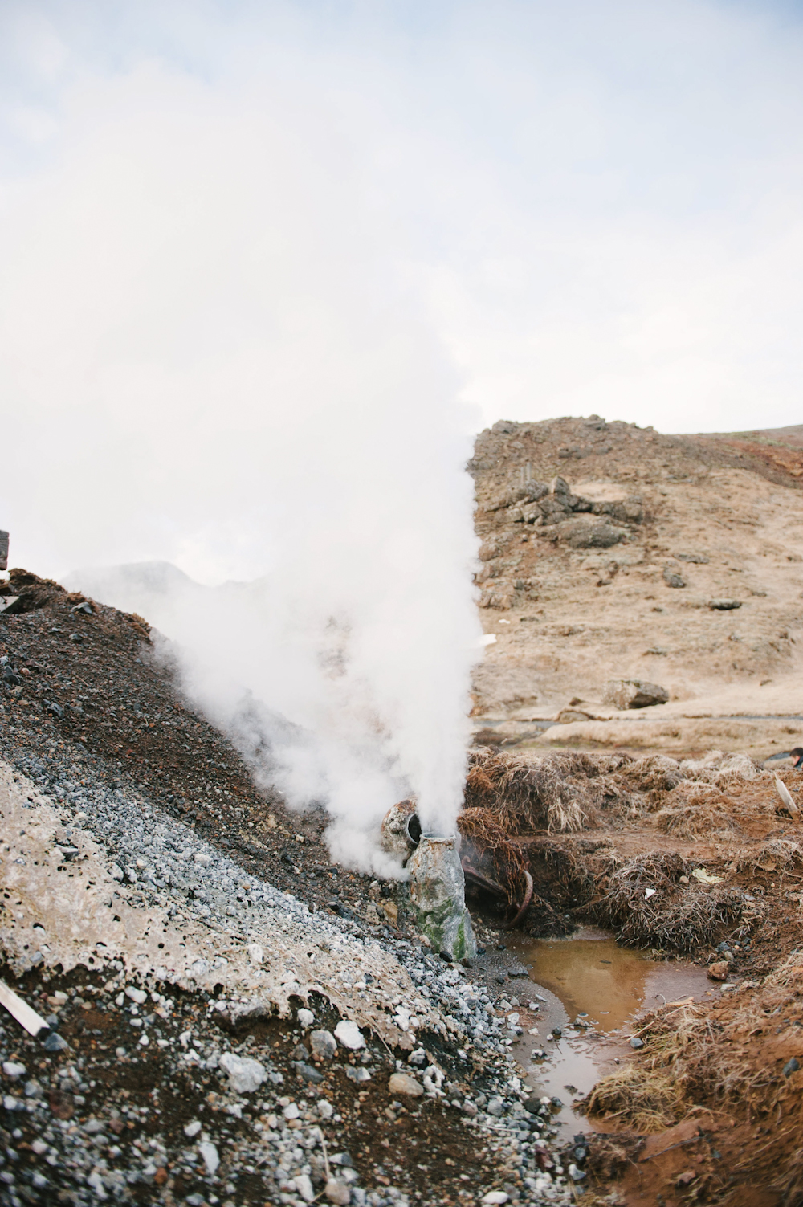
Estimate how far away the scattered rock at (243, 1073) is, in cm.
386.3
